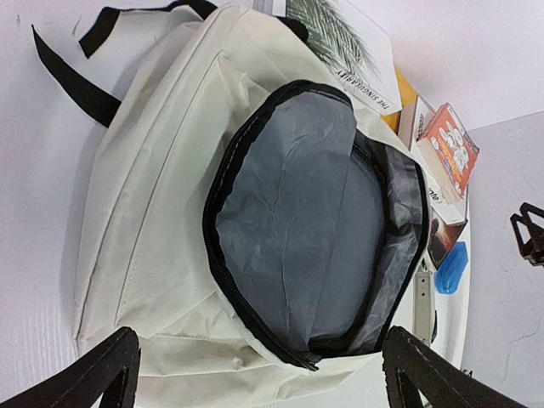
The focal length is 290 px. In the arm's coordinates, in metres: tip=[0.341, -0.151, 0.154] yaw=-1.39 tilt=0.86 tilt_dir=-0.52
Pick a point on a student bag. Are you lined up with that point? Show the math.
Student bag: pixel (153, 212)
Going straight down, the gripper lands at: (165, 297)
Error right in the picture ≈ -0.012 m
Error up in the picture ≈ 0.057 m
Picture right, in the arm's axes = (cos(yaw), sin(yaw)) = (cos(-1.39), sin(-1.39)) = (0.180, -0.984)
Picture up, in the arm's axes = (-sin(yaw), cos(yaw)) = (0.984, 0.180)
Move = error right × picture right + error up × picture up = -0.012 × (0.180, -0.984) + 0.057 × (0.984, 0.180) = (0.054, 0.022) m
Goal = tip + move = (0.341, -0.151) + (0.054, 0.022) = (0.395, -0.129) m
Length of the move = √(0.054² + 0.022²) = 0.058 m
Lined up (within 0.02 m)? 0.058 ≥ 0.02, so no
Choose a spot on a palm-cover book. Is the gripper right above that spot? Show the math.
Palm-cover book: pixel (340, 42)
Going straight down, the gripper lands at: (165, 297)
Error right in the picture ≈ 0.214 m
Error up in the picture ≈ 0.313 m
Picture right, in the arm's axes = (cos(yaw), sin(yaw)) = (cos(-1.39), sin(-1.39)) = (0.180, -0.984)
Picture up, in the arm's axes = (-sin(yaw), cos(yaw)) = (0.984, 0.180)
Move = error right × picture right + error up × picture up = 0.214 × (0.180, -0.984) + 0.313 × (0.984, 0.180) = (0.347, -0.154) m
Goal = tip + move = (0.341, -0.151) + (0.347, -0.154) = (0.688, -0.305) m
Length of the move = √(0.347² + (-0.154)²) = 0.380 m
Lined up (within 0.02 m)? 0.380 ≥ 0.02, so no
